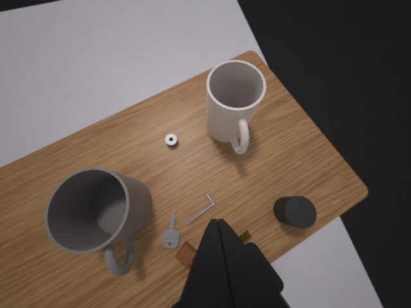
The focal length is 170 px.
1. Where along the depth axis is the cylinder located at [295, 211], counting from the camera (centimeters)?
Approx. 22.0 cm.
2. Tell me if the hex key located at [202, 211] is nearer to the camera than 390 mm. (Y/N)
Y.
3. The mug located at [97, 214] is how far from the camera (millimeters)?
Approx. 252 mm.
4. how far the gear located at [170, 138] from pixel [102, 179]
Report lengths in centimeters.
Approx. 11.4 cm.
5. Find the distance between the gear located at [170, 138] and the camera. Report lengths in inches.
Approx. 11.1 in.
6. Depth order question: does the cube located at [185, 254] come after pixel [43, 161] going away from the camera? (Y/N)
N.
